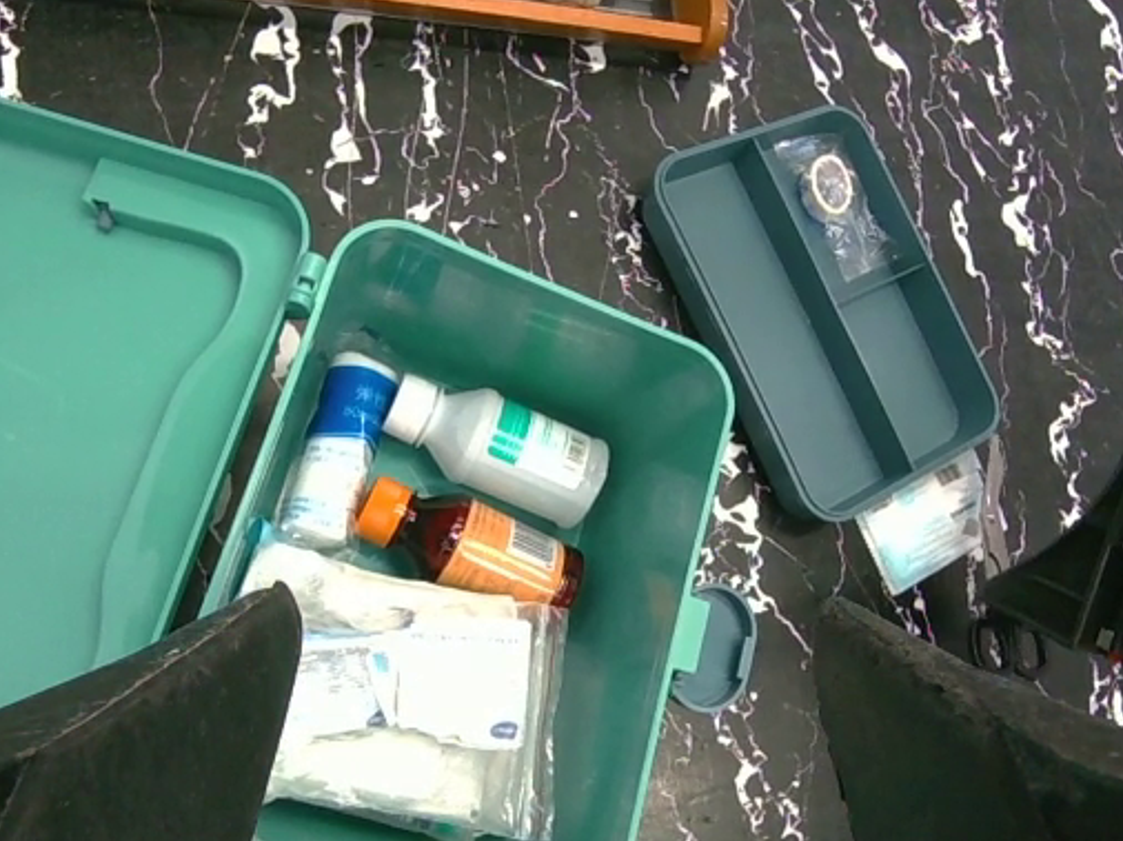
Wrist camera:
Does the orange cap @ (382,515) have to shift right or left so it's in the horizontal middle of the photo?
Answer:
right
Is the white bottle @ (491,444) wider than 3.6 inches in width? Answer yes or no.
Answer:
no
